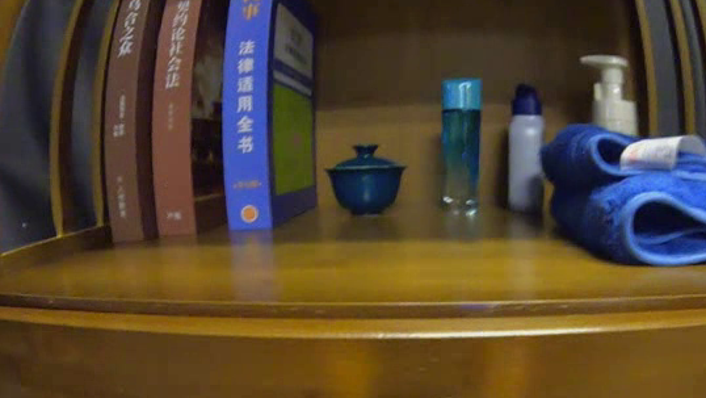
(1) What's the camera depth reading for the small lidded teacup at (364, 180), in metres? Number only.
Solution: 0.36
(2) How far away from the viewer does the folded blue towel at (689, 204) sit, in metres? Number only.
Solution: 0.15
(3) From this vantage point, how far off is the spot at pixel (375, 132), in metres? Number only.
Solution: 0.47
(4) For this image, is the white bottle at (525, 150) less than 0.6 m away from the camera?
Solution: Yes.
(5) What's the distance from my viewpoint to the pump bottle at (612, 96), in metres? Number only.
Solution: 0.35
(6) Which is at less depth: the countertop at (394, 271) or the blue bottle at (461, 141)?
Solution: countertop
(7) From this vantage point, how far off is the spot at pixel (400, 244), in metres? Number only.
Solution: 0.23
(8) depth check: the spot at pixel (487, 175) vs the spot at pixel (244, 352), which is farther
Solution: spot at pixel (487, 175)
